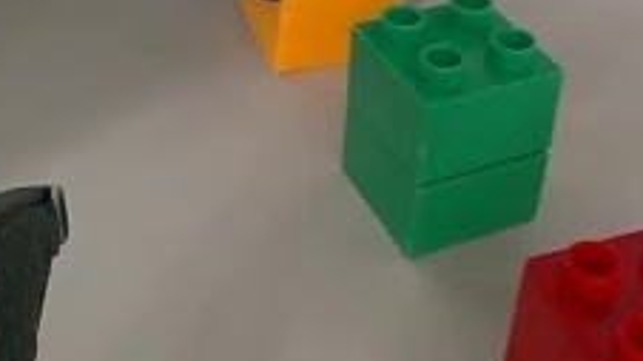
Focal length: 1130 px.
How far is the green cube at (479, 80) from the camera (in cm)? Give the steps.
Real size ≈ 4.4 cm
Opposite edges: (349, 109), (555, 64)
Size in the image = sqrt((555 - 349)^2 + (109 - 64)^2) = 211 px
Distance = focal length * real size / size in the image = 1130 * 4.4 / 211 = 23.6 cm
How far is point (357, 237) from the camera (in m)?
0.24
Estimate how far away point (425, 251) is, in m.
0.23
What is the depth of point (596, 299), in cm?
17.2
